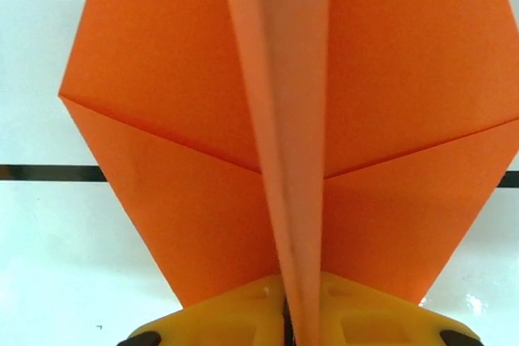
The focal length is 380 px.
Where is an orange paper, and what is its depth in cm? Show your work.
Location: (369, 73)
Endpoints: (90, 146), (518, 146)
Size in pixels = 518 - 90 = 428 px
True size ≈ 9.0 cm
Depth = focal length × true size / size in pixels = 380 × 9.0 / 428 = 8.0 cm
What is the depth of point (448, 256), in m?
0.088
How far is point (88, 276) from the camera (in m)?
0.096
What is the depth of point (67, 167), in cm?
8.9
